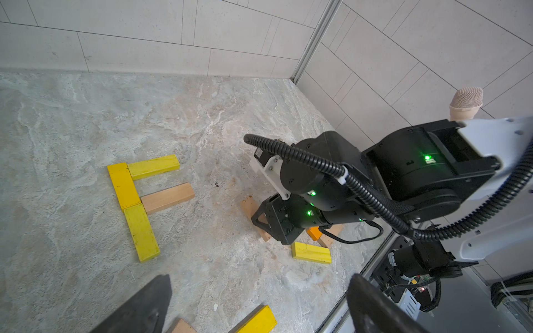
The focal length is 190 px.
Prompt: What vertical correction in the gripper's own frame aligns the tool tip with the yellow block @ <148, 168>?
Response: down by 6.2 centimetres

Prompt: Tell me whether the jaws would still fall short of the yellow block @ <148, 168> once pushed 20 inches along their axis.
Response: no

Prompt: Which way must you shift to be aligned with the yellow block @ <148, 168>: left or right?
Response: left

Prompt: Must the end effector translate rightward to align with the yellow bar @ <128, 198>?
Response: no

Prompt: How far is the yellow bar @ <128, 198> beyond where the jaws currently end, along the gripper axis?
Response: 19.8 centimetres

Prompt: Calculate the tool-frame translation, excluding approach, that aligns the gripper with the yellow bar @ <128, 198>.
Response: left by 21.8 centimetres and down by 8.5 centimetres

